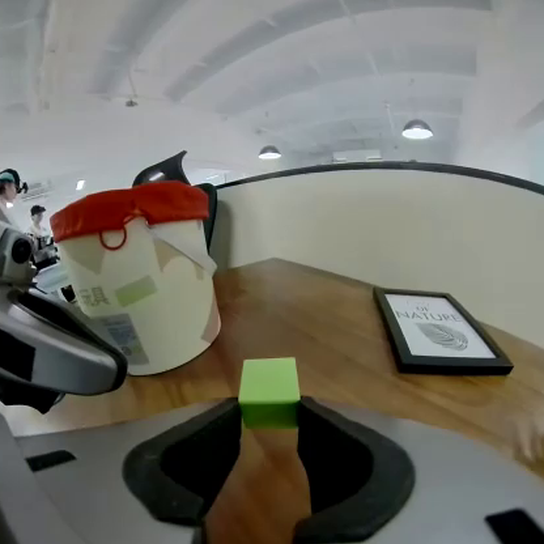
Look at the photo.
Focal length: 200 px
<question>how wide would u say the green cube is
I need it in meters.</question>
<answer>About 0.033 metres.</answer>
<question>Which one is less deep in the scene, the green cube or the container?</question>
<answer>The green cube is closest.</answer>
